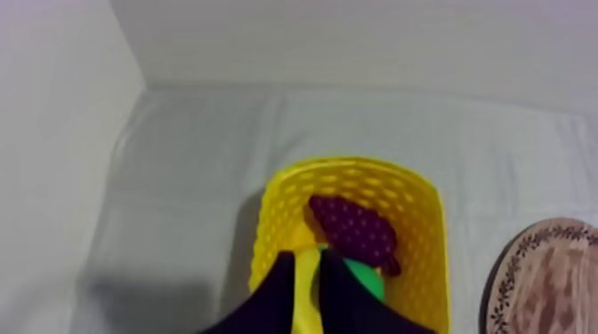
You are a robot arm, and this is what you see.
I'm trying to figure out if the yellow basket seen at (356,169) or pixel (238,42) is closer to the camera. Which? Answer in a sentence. Measured from the camera, the closer of the yellow basket seen at (356,169) and pixel (238,42) is the yellow basket seen at (356,169).
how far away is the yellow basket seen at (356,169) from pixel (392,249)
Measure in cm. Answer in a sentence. The direct distance between pixel (392,249) and the yellow basket seen at (356,169) works out to 11.0 centimetres.
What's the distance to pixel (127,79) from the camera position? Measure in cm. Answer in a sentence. Along the camera's viewing axis, pixel (127,79) is 52.2 centimetres out.
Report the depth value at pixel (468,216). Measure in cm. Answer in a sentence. From the viewpoint of this photo, pixel (468,216) is 44.4 centimetres away.
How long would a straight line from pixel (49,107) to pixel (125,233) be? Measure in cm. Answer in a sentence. The 3D distance between pixel (49,107) and pixel (125,233) comes to 21.5 centimetres.
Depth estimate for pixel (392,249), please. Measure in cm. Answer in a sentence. The distance between the lens and pixel (392,249) is 40.4 centimetres.
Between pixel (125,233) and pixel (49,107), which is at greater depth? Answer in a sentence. In terms of distance to the camera, between pixel (125,233) and pixel (49,107) the larger belongs to pixel (125,233).
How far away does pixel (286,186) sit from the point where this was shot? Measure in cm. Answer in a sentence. The camera sees pixel (286,186) at a depth of 38.0 centimetres.
